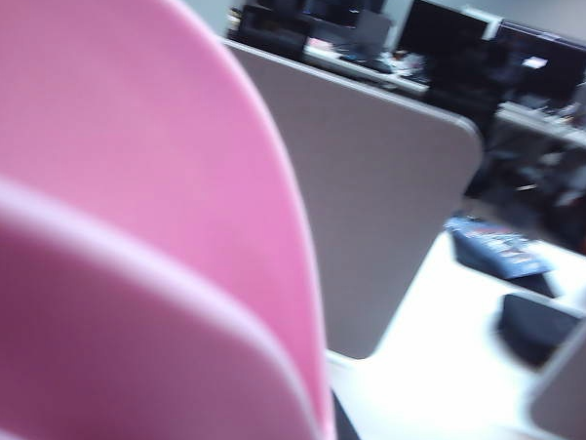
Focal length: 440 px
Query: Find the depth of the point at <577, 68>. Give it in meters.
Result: 3.207
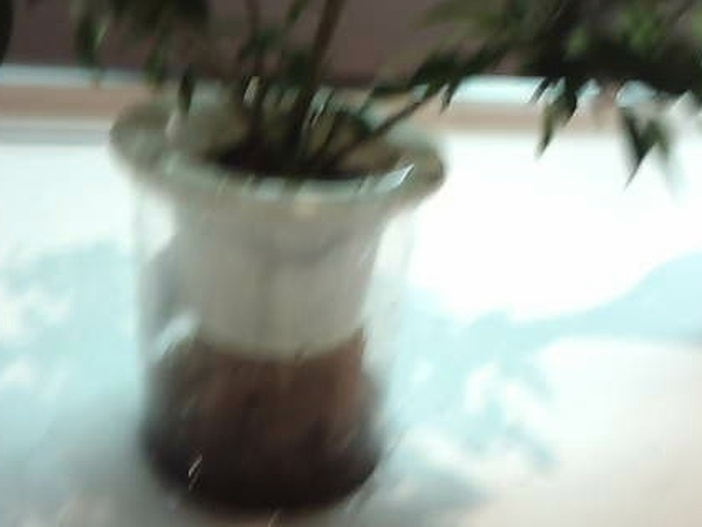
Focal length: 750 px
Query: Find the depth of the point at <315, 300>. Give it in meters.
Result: 0.247
